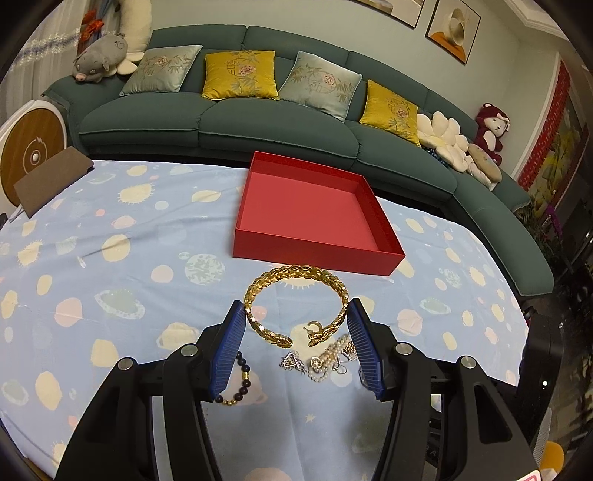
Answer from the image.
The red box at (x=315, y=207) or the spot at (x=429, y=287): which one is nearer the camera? The spot at (x=429, y=287) is closer to the camera.
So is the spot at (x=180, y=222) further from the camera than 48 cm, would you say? No.
